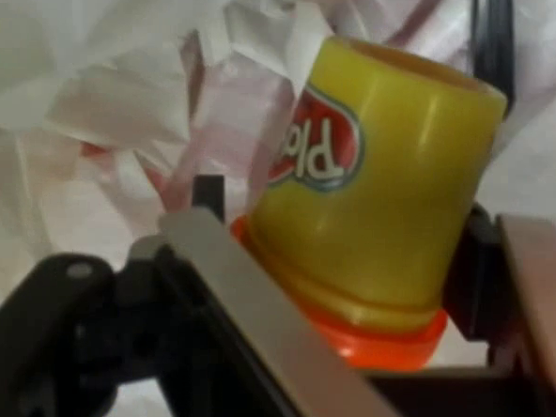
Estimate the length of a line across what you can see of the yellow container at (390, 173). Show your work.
Physical size ≈ 4.0 cm
Opposite edges: (270, 173), (459, 234)
Size in pixels = √((459 - 270)² + (234 - 173)²) = 199 px
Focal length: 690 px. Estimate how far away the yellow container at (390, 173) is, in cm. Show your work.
Distance from the camera = focal length · physical size / size in pixels = 690 · 4.0 / 199 = 13.9 cm
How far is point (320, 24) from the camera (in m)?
0.24
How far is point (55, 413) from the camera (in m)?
0.09
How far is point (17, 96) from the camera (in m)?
0.16
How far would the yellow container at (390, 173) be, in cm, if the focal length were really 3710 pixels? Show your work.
Distance from the camera = focal length · physical size / size in pixels = 3710 · 4.0 / 199 = 74.6 cm
